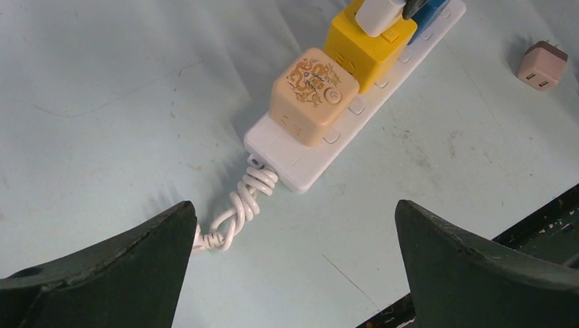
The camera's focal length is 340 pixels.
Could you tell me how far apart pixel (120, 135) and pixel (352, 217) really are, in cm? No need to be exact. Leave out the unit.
24
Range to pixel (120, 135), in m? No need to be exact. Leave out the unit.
0.34
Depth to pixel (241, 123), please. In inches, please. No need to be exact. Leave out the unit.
14
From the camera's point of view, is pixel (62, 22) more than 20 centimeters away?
yes
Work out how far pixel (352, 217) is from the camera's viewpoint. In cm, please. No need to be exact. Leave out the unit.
34
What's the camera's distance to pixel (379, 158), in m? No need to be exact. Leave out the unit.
0.36
